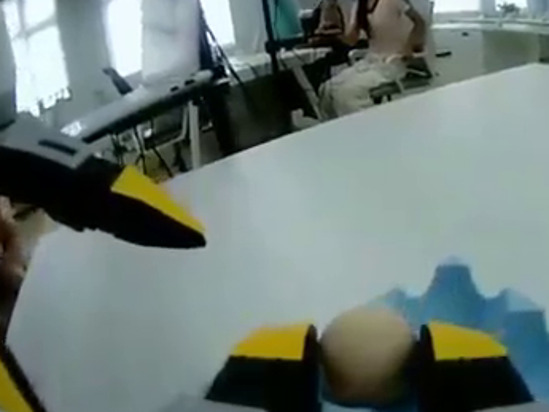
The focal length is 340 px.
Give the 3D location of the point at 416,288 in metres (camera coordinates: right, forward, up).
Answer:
(0.084, 0.188, -0.053)

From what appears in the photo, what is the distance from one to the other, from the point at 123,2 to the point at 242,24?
167.4cm

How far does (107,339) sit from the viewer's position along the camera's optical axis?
218mm

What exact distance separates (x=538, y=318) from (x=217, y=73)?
22.78 inches

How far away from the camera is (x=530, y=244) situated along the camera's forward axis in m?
0.180

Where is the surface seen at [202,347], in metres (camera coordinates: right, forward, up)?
(-0.050, 0.197, -0.089)

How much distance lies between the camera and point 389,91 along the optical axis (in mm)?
1750

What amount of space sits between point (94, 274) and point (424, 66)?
1.986 metres

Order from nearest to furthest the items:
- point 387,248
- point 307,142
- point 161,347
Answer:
point 161,347 < point 387,248 < point 307,142

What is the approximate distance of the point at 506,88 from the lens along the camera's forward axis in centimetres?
49.6

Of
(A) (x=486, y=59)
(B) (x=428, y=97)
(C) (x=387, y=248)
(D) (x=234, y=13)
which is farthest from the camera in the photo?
(D) (x=234, y=13)

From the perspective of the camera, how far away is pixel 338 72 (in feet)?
6.895

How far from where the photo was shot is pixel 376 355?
10.9cm

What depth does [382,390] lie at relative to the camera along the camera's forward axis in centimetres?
10.3

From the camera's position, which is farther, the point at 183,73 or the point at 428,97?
the point at 428,97

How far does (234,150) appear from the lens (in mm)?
646

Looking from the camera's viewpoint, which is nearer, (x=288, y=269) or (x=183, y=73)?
(x=288, y=269)

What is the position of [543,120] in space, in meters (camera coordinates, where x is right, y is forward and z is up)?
(0.363, 0.337, 0.115)

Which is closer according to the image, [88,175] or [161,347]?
[88,175]

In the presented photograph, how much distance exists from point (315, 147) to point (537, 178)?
278 millimetres

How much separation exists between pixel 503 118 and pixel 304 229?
337 mm

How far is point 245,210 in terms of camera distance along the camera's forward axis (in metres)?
0.335

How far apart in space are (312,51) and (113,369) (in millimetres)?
2032
